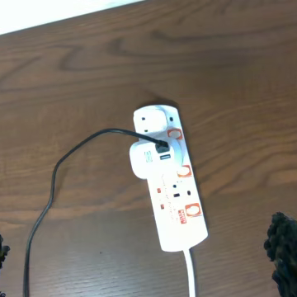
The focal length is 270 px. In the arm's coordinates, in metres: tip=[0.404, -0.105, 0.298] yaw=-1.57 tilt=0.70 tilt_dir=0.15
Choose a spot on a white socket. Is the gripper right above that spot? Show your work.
White socket: at (171, 186)
Spot straight below the gripper: (149, 227)
Offset right in the image: about 0.032 m
Offset up in the image: about 0.056 m
Image right, in the arm's axes = (cos(yaw), sin(yaw)) = (cos(-1.57), sin(-1.57)) = (0.001, -1.000)
Image up, in the arm's axes = (-sin(yaw), cos(yaw)) = (1.000, 0.001)
Move = offset right * image right + offset up * image up = 0.032 * (0.001, -1.000) + 0.056 * (1.000, 0.001) = (0.056, -0.032) m
Target = tip + move = (0.404, -0.105) + (0.056, -0.032) = (0.460, -0.137) m
Length of the move = sqrt(0.056^2 + (-0.032)^2) = 0.064 m
Lined up (within 0.02 m)? 0.064 >= 0.02, so no
